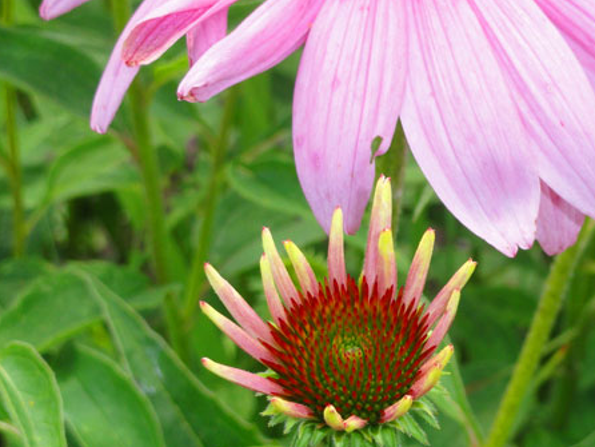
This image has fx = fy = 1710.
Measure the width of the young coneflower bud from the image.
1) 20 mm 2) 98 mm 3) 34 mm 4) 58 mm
3)
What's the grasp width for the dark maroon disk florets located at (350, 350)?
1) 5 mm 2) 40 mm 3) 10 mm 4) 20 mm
4)
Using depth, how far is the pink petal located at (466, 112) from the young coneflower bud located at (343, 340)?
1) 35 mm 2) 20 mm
1)
